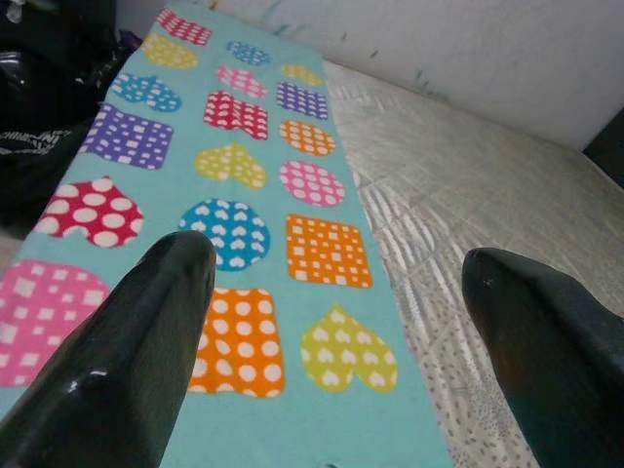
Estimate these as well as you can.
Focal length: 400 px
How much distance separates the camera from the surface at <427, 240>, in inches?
That's 29.1 inches.
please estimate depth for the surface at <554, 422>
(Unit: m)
Around 0.067 metres.
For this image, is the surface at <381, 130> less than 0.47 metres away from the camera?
No.
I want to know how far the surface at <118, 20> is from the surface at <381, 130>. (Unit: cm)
82.3 centimetres
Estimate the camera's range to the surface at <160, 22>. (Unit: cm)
Approximately 93.0 centimetres.
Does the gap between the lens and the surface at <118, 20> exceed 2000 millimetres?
No.
